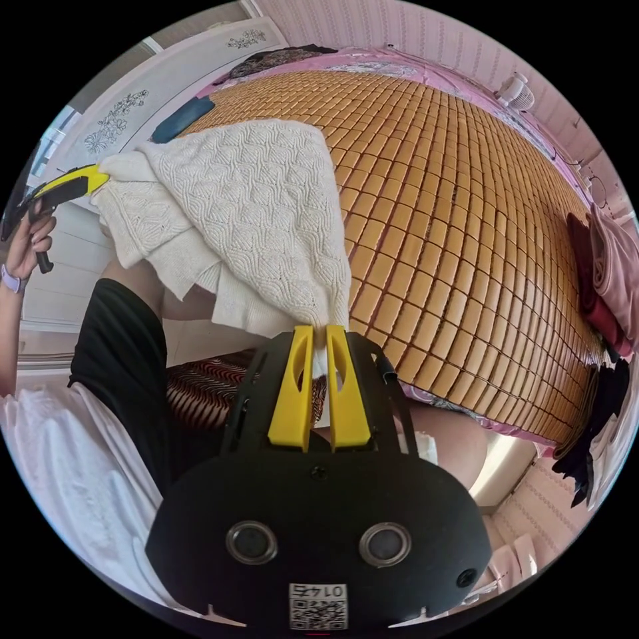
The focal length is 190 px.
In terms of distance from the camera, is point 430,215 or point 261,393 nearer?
point 261,393

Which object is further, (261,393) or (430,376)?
(430,376)

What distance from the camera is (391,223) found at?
175 mm

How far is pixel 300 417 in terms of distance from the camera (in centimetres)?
6.5

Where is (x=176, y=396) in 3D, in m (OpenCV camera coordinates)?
(-0.215, 0.104, 0.218)

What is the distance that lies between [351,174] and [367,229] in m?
0.087

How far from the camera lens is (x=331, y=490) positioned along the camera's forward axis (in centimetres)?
3.9

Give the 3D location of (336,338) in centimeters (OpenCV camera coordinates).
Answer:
(0.9, 0.7, 10.4)

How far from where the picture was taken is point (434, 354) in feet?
0.536

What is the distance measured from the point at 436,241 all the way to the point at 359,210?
90 millimetres

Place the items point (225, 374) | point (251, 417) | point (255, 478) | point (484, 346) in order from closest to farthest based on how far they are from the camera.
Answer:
point (255, 478) < point (251, 417) < point (484, 346) < point (225, 374)

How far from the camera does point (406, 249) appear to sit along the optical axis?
171mm

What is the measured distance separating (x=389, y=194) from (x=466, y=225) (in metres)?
0.099

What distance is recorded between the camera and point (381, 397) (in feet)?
0.233

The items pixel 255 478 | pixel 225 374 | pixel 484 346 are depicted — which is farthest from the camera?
pixel 225 374

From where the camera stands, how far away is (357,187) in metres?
0.183

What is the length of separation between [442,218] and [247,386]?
0.244 metres

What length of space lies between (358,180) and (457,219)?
0.417 feet

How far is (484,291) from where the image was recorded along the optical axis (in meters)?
0.156

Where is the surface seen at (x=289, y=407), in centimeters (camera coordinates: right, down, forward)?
(-1.2, 3.1, 6.8)

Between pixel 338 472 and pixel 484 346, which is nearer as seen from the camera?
pixel 338 472

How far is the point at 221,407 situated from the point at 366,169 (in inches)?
14.14

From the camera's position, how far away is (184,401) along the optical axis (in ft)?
0.700
